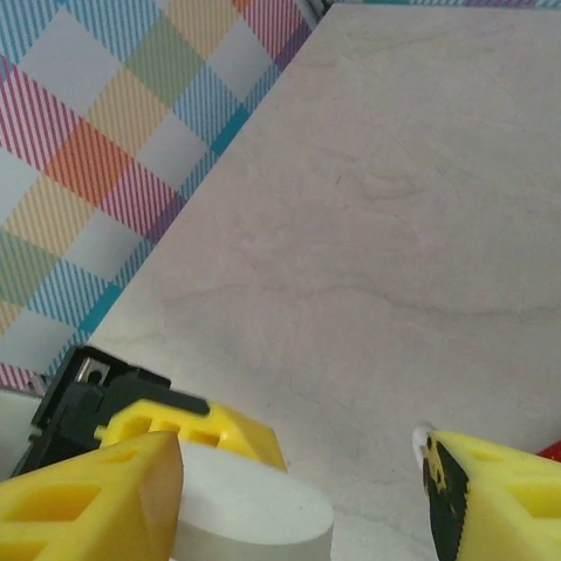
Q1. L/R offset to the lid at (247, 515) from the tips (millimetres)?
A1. left 11

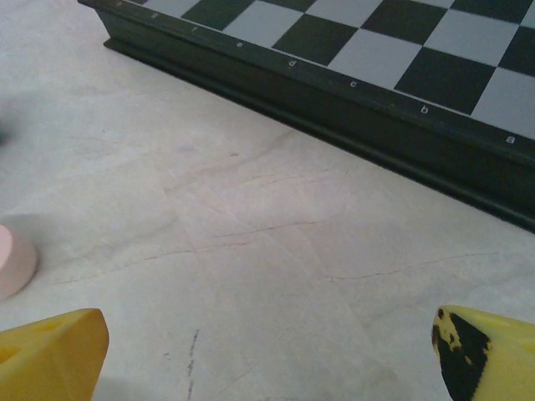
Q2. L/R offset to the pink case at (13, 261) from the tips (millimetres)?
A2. left 134

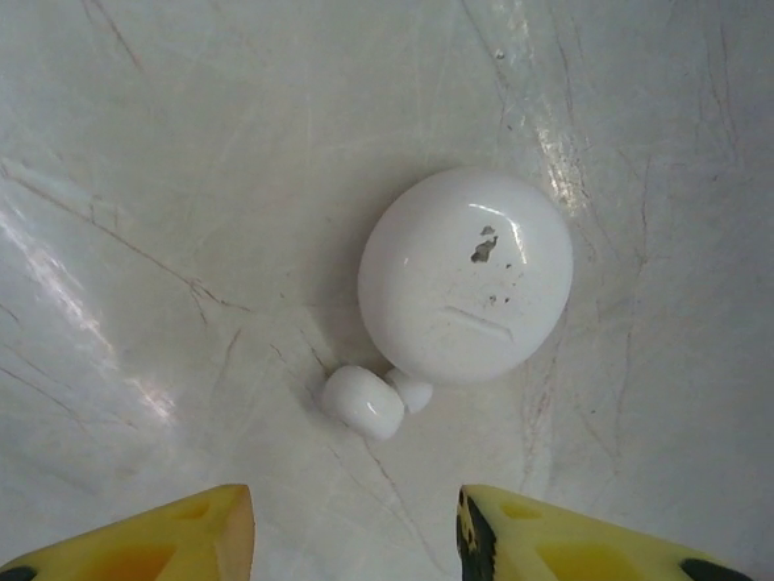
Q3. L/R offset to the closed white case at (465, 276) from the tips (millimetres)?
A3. right 22

